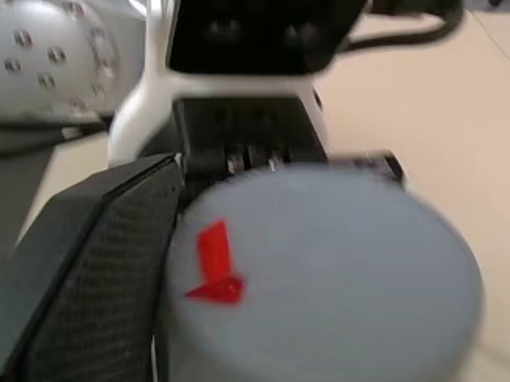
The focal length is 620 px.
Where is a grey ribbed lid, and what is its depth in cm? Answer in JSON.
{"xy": [358, 308], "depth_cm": 8.7}
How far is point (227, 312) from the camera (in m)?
0.083
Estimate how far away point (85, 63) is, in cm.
22.2
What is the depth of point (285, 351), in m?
0.079
